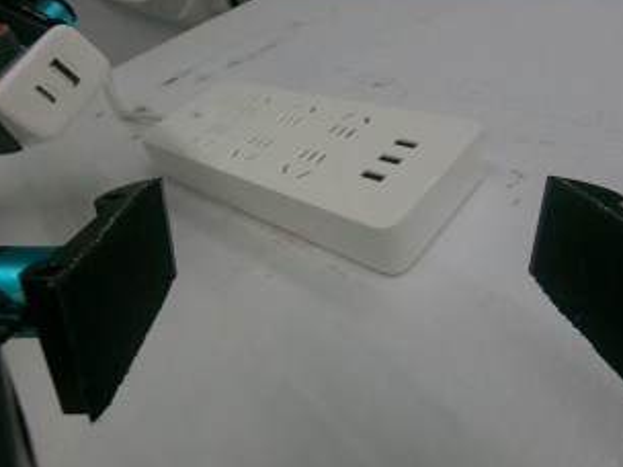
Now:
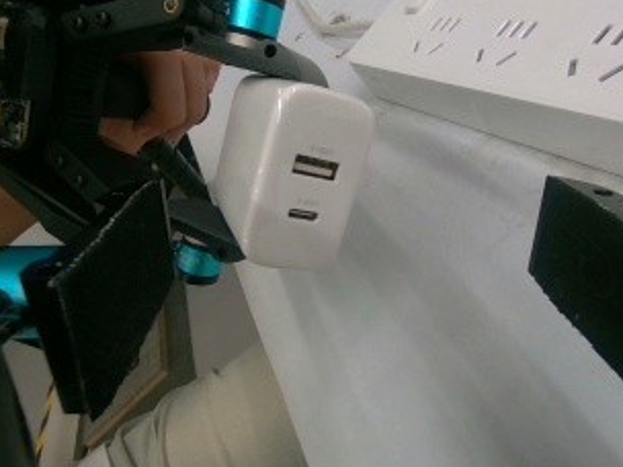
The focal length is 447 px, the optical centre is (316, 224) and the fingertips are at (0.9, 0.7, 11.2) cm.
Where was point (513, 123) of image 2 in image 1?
[251, 201]
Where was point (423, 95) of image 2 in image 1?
[195, 174]
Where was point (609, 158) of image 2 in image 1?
[304, 229]
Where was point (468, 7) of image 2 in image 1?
[235, 121]
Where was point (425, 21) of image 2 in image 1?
[205, 124]
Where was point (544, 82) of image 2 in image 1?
[268, 175]
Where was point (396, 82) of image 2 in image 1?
[176, 162]
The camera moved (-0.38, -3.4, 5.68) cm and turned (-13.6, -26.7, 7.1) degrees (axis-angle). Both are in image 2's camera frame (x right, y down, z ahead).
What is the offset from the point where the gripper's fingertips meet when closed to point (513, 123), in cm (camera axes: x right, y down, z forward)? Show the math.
In image 1: (251, 201)
Lens distortion: small
Without the rotation = (251, 201) rotated by (13.6, 26.7, -7.1) degrees = (457, 81)
Shift in x = 457 - 513 = -56 px
Pixels from centre = 457 - 316 = 141 px
Depth = (focal length * move right - pixels from centre * move ahead) / shift = (447 * (-0.38) - 141 * 5.68) / (-56) = (-169.86 - 800.88) / (-56) = -970.74 / (-56) = 17.3 cm
Right of the camera = (x - centre x) * depth / focal length = (513 - 316) * 17.3 / 447 = 7.6 cm
Down from the camera = (y - centre y) * depth / focal length = (123 - 224) * 17.3 / 447 = -3.9 cm
Offset = (right, down, depth) - fingertips = (7.6, -3.9, 17.3) - (0.9, 0.7, 11.2) = (6.7, -4.6, 6.1) cm
Would the fingertips close on that exact spot? no
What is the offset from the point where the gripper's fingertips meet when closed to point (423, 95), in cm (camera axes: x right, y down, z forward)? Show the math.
In image 1: (195, 174)
Lens distortion: small
Without the rotation = (195, 174) rotated by (13.6, 26.7, -7.1) degrees = (395, 65)
Shift in y = 65 - 95 = -30 px
Pixels from centre = 65 - 224 = -159 px
Depth = (focal length * move down - pixels from centre * move ahead) / shift = (447 * (-3.4) - (-159) * 5.68) / (-30) = (-1519.8 - (-903.12)) / (-30) = -616.68 / (-30) = 20.6 cm
Right of the camera = (x - centre x) * depth / focal length = (423 - 316) * 20.6 / 447 = 4.9 cm
Down from the camera = (y - centre y) * depth / focal length = (95 - 224) * 20.6 / 447 = -5.9 cm
Offset = (right, down, depth) - fingertips = (4.9, -5.9, 20.6) - (0.9, 0.7, 11.2) = (4.0, -6.6, 9.4) cm
Would the fingertips close on that exact spot? no
